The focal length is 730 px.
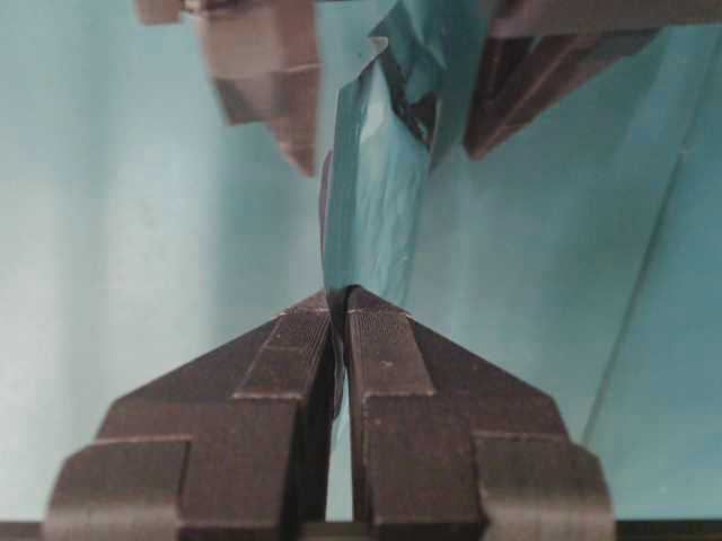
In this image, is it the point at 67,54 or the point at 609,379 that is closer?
the point at 67,54

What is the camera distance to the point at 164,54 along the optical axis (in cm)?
28.5

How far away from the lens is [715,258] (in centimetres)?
32.9

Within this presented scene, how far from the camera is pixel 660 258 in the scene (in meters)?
0.33

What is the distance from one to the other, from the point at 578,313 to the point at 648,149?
0.08 m

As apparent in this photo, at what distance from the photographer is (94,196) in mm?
312

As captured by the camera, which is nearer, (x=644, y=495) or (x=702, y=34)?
(x=702, y=34)

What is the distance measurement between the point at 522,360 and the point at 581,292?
4.3cm

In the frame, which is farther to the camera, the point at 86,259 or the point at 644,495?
the point at 644,495

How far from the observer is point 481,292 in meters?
0.33

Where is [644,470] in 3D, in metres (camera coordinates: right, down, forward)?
(0.152, 0.100, 0.387)

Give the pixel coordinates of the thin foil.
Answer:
(372, 192)

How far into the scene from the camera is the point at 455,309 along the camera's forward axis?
1.109 ft

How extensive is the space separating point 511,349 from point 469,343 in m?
0.02

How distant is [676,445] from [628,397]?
0.04m

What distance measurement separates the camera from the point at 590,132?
0.30 metres

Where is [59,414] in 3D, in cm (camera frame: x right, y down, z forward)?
(-14.9, 6.7, 36.8)

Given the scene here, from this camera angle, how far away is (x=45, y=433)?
0.37 m
